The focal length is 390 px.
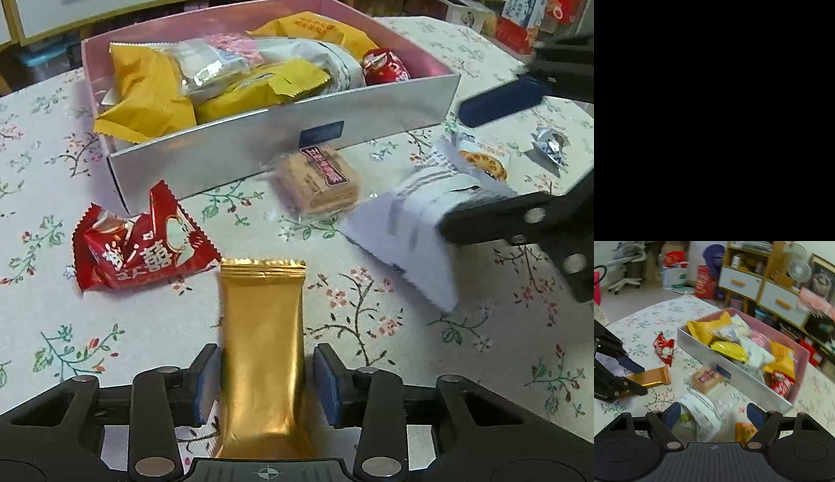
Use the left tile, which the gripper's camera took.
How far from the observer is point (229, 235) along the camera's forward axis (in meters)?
0.207

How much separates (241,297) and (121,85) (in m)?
0.184

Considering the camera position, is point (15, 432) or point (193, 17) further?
point (193, 17)

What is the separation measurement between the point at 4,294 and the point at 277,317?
0.502 feet

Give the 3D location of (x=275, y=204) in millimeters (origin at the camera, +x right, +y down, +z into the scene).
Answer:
(-12, -21, 223)

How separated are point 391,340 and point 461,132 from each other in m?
0.200

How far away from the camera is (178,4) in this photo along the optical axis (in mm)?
891

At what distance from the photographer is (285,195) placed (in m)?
0.228

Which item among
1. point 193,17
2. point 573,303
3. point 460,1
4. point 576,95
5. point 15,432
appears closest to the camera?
point 15,432

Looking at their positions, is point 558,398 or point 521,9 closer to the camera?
point 558,398

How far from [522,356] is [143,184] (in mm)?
222

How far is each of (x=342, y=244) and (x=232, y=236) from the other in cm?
6.0

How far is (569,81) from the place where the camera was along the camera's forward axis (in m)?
0.147

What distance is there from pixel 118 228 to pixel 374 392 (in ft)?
0.440

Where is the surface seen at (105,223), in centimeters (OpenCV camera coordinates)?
(-8.7, -0.9, 16.2)

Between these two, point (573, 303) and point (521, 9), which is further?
point (521, 9)

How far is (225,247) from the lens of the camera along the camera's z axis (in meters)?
0.202

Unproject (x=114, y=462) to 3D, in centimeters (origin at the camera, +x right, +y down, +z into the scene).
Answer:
(-7.4, 9.1, 12.7)

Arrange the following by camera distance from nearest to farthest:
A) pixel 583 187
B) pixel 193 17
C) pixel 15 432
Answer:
pixel 15 432
pixel 583 187
pixel 193 17

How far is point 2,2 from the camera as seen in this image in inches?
22.84

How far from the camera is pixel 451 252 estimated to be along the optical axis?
6.67 inches

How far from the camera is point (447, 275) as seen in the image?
17.2cm

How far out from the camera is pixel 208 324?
173mm
